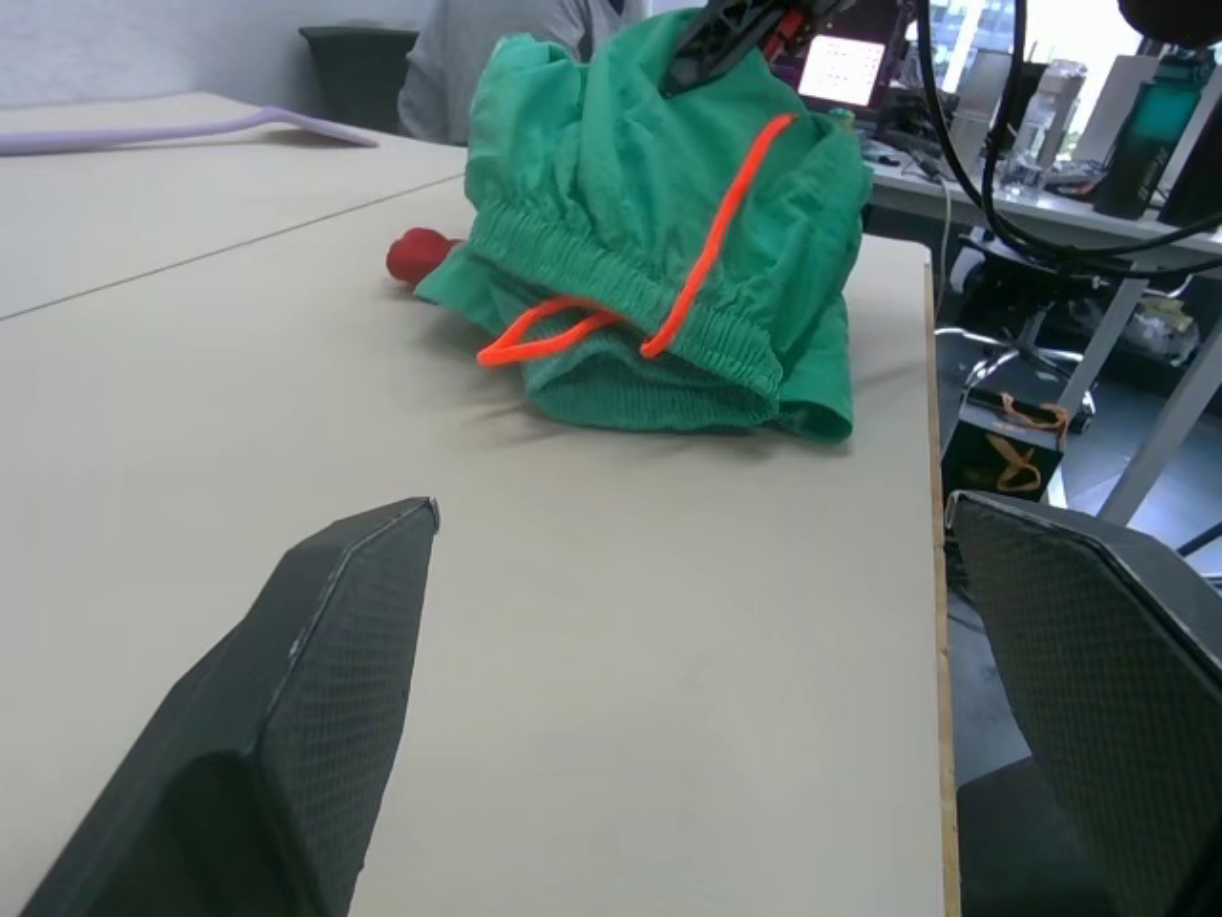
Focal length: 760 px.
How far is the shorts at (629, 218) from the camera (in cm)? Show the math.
Physical span ≈ 16.4 cm
Edges: (473, 206), (859, 236)
Apparent span = √((859 − 473)² + (236 − 206)²) = 387 px
Depth = focal length × physical span / apparent span = 760 × 16.4 / 387 = 32.2 cm
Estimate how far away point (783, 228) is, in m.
0.312
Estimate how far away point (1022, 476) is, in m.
1.272
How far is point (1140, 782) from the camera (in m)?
0.065
